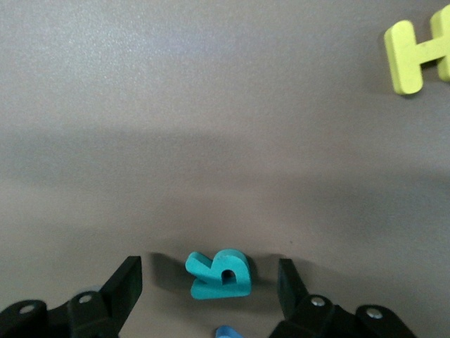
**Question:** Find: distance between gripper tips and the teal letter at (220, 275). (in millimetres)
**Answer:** 20 mm

